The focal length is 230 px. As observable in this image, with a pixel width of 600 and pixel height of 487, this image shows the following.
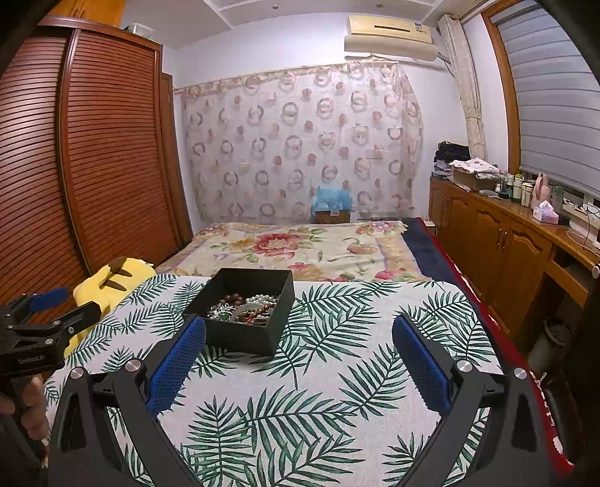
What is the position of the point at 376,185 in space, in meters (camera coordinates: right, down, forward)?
(0.730, -0.630, 2.013)

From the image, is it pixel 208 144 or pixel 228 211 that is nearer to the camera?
pixel 208 144

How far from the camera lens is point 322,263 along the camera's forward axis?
3.496 feet

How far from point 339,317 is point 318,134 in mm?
1970

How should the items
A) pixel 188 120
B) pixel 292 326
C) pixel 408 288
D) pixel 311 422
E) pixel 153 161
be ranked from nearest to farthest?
pixel 311 422 → pixel 292 326 → pixel 408 288 → pixel 153 161 → pixel 188 120

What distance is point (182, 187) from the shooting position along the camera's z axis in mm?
2129

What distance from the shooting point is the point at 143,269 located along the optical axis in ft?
2.324

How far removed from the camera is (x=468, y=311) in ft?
0.948

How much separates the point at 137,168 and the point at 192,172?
1263mm

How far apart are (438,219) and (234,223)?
1.770 meters

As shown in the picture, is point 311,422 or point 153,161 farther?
point 153,161

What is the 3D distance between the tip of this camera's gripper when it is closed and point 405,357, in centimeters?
6.3

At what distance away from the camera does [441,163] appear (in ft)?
5.619

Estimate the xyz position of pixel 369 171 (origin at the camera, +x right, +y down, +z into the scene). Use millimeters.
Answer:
(661, -753, 1979)

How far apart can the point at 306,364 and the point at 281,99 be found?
217.1 centimetres

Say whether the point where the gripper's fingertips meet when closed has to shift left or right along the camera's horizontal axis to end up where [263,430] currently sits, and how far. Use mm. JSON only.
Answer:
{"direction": "left", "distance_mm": 36}

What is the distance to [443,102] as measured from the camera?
154.7cm

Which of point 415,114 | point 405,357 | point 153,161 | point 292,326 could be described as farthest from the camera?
point 415,114

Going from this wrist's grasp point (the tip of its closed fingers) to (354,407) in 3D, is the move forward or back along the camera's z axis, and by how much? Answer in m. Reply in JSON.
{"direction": "forward", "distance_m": 0.069}

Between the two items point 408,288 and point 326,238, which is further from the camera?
point 326,238

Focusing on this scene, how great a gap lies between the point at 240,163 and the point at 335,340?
2119 mm

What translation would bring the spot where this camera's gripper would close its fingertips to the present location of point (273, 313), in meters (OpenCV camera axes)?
(-0.031, 0.038, 0.147)

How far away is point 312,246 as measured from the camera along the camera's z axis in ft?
4.099

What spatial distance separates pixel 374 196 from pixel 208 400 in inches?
84.14

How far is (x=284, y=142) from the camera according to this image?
196.2 centimetres

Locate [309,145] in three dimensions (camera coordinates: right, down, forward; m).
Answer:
(0.105, -0.978, 1.960)

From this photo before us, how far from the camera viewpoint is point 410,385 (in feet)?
0.684
